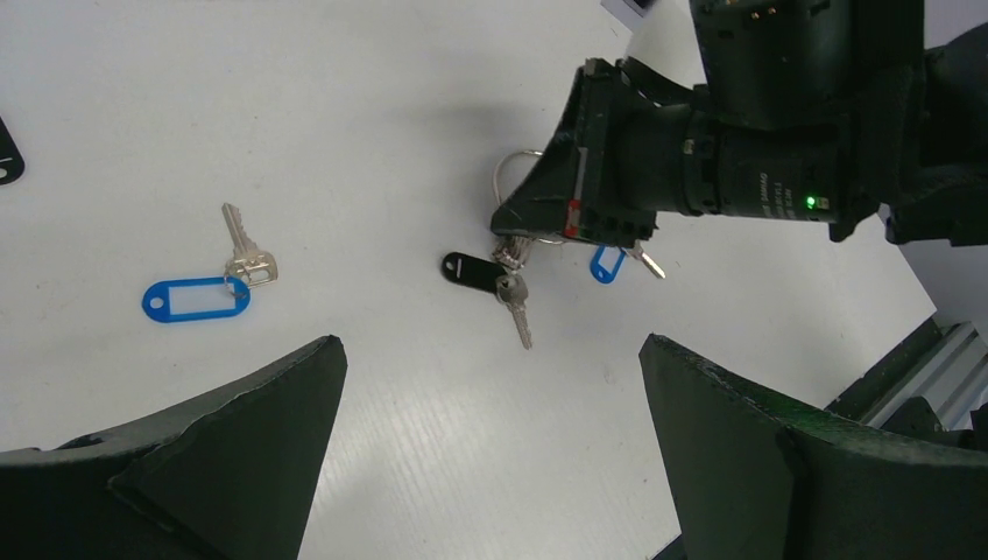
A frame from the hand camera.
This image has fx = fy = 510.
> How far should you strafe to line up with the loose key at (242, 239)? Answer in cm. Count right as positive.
-14.4
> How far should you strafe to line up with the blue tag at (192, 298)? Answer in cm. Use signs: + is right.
-15.9
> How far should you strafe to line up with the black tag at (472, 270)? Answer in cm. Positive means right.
-1.7
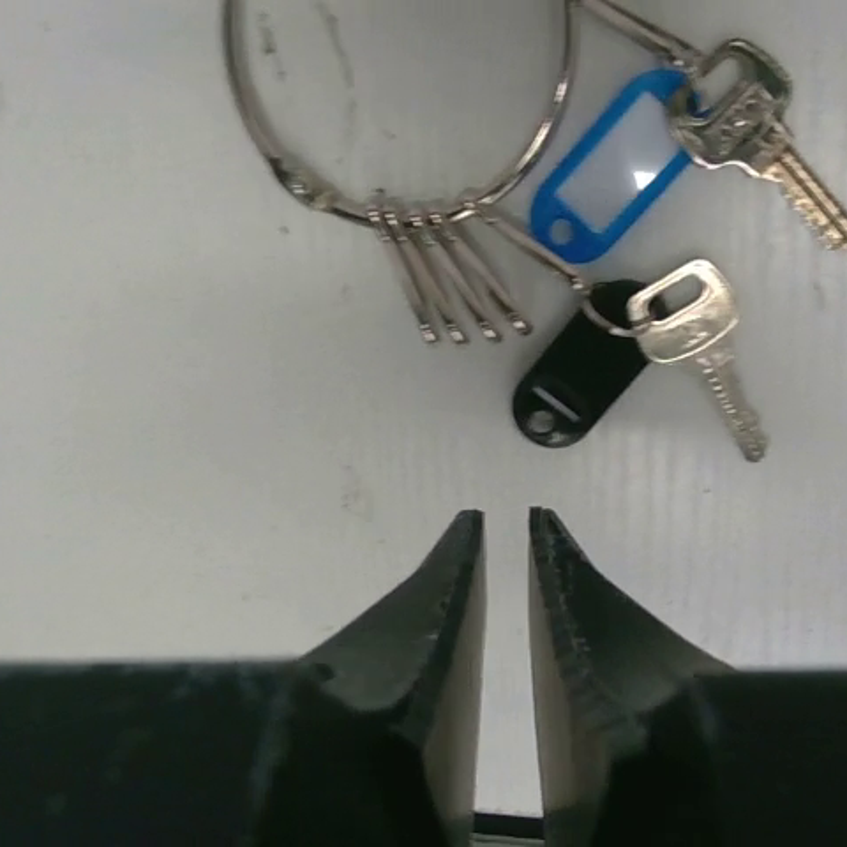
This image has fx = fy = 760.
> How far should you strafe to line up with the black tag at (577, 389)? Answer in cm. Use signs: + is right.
1.8
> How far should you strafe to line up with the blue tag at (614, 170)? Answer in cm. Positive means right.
2.5
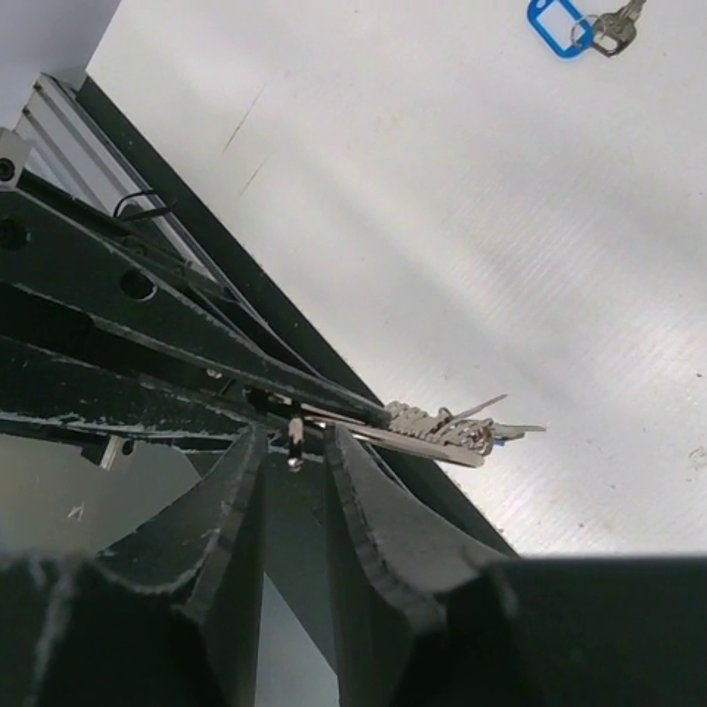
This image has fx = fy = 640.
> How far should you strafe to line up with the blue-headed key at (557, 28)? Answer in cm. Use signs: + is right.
15.4
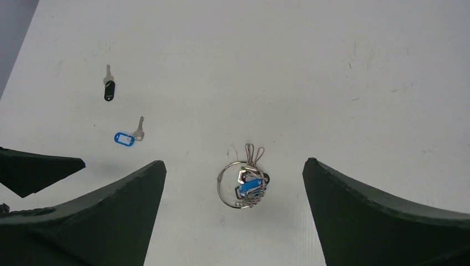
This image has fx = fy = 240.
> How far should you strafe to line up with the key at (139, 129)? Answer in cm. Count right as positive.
-19.5
